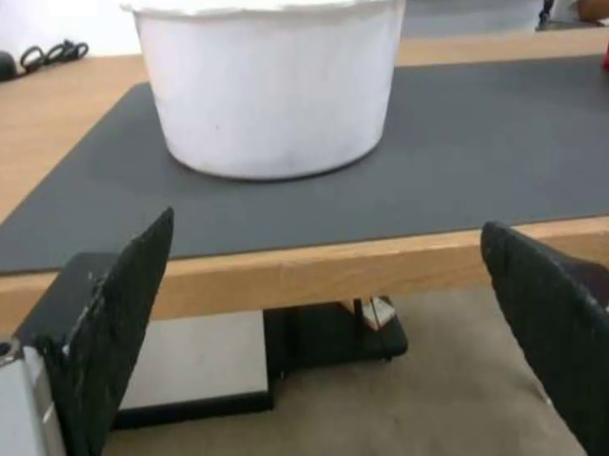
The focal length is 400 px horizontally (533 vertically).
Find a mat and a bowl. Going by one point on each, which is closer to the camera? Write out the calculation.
Mat: pixel (518, 141), depth ≈ 34.8 cm
Bowl: pixel (271, 86), depth ≈ 26.1 cm
Compare the depths: 26.1 < 34.8
Closer to the camera: bowl
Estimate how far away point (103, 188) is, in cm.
30.3
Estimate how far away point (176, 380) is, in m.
1.118
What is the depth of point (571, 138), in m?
0.350
